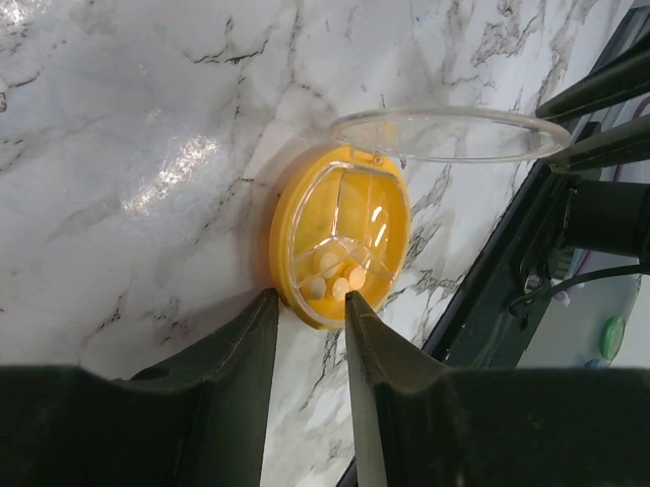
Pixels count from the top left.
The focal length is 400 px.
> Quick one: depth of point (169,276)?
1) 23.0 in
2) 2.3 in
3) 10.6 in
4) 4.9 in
4
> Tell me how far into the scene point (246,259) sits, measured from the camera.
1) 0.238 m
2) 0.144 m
2
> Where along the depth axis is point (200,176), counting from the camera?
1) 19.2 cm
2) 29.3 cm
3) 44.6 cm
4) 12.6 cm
4
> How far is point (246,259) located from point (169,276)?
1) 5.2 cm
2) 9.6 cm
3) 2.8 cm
3
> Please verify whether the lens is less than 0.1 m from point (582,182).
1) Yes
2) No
2
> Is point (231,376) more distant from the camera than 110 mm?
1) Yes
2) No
2
